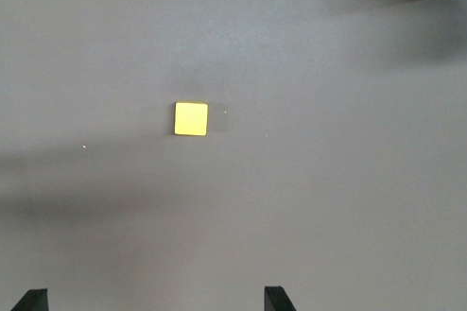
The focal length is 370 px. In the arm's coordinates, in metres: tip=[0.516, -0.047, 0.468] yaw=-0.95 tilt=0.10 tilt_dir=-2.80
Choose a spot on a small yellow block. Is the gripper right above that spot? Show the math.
Small yellow block: pixel (190, 114)
Going straight down, the gripper lands at: (179, 139)
Gap right in the picture: about 0.019 m
Gap up in the picture: about 0.045 m
Picture right, in the arm's axes = (cos(yaw), sin(yaw)) = (cos(-0.95), sin(-0.95)) = (0.582, -0.813)
Picture up, in the arm's axes = (-sin(yaw), cos(yaw)) = (0.813, 0.582)
Move = gap right * picture right + gap up * picture up = 0.019 * (0.582, -0.813) + 0.045 * (0.813, 0.582) = (0.048, 0.011) m
Target = tip + move = (0.516, -0.047) + (0.048, 0.011) = (0.564, -0.036) m
Distance to move = sqrt(0.048^2 + 0.011^2) = 0.049 m
Lined up (within 0.02 m)? 0.049 >= 0.02, so no
